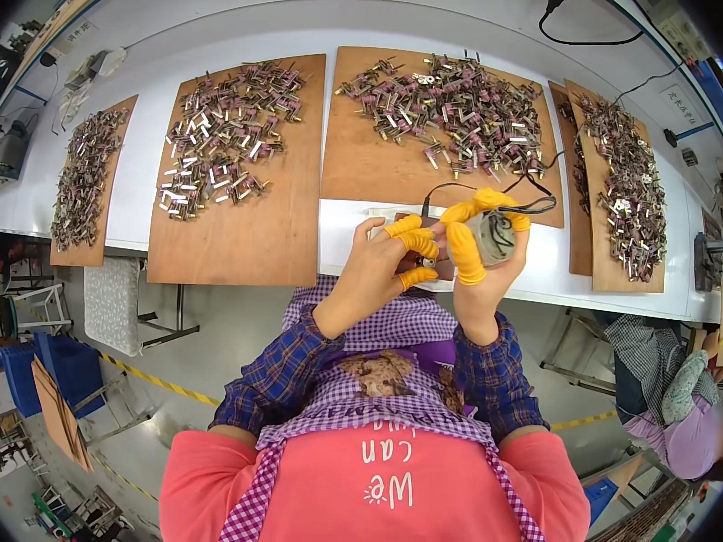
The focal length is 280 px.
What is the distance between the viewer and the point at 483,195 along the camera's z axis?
0.186 m

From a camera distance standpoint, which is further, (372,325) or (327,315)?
(372,325)

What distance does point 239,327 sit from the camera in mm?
1258

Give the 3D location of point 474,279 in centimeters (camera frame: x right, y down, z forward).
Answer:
(8.5, 0.6, 19.7)

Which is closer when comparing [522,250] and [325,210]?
[522,250]

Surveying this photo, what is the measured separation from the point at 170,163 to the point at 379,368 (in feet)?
1.549

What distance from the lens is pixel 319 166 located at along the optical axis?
37.9 cm

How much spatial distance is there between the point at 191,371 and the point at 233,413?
1284mm

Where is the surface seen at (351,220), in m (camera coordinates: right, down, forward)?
(-0.014, -0.070, 0.381)

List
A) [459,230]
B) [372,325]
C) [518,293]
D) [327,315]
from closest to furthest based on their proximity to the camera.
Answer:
[459,230] → [327,315] → [518,293] → [372,325]

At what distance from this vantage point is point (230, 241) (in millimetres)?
375

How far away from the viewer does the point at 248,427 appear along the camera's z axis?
266 millimetres

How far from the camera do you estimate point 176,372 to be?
1213mm

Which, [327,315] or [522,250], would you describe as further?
[327,315]

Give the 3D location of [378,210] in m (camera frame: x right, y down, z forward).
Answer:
(0.023, -0.083, 0.374)

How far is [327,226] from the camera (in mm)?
382

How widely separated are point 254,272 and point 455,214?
0.911 feet

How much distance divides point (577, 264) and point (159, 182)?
2.398ft

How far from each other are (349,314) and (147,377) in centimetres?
160.1

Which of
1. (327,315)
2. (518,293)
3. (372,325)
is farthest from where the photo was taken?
(372,325)

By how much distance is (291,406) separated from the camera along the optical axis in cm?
33.5

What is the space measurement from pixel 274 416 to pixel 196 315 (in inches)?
42.29

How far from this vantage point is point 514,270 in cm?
20.1
